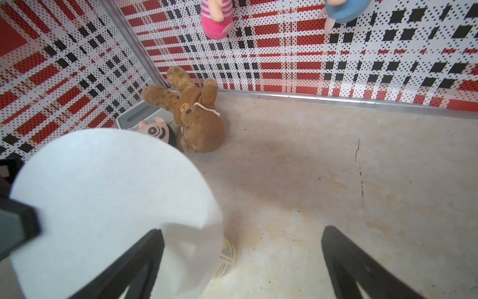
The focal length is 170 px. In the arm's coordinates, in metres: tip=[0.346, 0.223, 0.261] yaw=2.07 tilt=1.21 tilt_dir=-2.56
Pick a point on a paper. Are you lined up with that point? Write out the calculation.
Paper: pixel (103, 193)
Spot straight below the gripper: (276, 287)
Error right in the image ≈ -0.069 m
Error up in the image ≈ 0.017 m
Image right, in the arm's axes = (cos(yaw), sin(yaw)) = (cos(2.07), sin(2.07)) = (-0.479, 0.878)
Image up, in the arm's axes = (-sin(yaw), cos(yaw)) = (-0.878, -0.479)
Move = error right × image right + error up × image up = -0.069 × (-0.479, 0.878) + 0.017 × (-0.878, -0.479) = (0.018, -0.069) m
Target = tip + move = (0.346, 0.223) + (0.018, -0.069) = (0.364, 0.154) m
Length of the move = √(0.018² + (-0.069)²) = 0.071 m
Lined up (within 0.02 m)? 0.071 ≥ 0.02, so no
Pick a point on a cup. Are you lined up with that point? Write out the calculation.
Cup: pixel (229, 256)
Spot straight below the gripper: (276, 287)
Error right in the image ≈ -0.066 m
Error up in the image ≈ 0.034 m
Image right, in the arm's axes = (cos(yaw), sin(yaw)) = (cos(2.07), sin(2.07)) = (-0.479, 0.878)
Image up, in the arm's axes = (-sin(yaw), cos(yaw)) = (-0.878, -0.479)
Move = error right × image right + error up × image up = -0.066 × (-0.479, 0.878) + 0.034 × (-0.878, -0.479) = (0.002, -0.074) m
Target = tip + move = (0.346, 0.223) + (0.002, -0.074) = (0.348, 0.149) m
Length of the move = √(0.002² + (-0.074)²) = 0.074 m
Lined up (within 0.02 m)? 0.074 ≥ 0.02, so no
